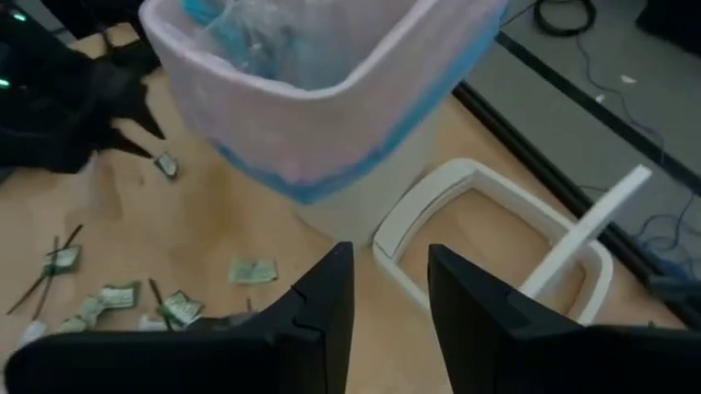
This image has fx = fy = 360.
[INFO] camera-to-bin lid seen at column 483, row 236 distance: 440 millimetres
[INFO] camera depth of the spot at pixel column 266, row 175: 262 millimetres
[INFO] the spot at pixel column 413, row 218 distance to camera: 418 millimetres
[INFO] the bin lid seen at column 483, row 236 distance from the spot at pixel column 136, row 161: 534 millimetres
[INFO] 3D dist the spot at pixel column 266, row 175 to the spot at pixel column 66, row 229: 442 millimetres
